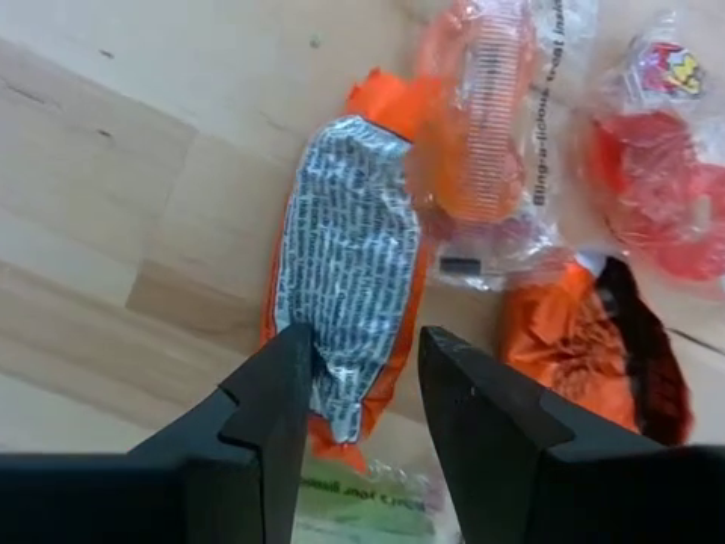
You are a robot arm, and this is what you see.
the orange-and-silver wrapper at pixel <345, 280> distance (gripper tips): 0.9 in
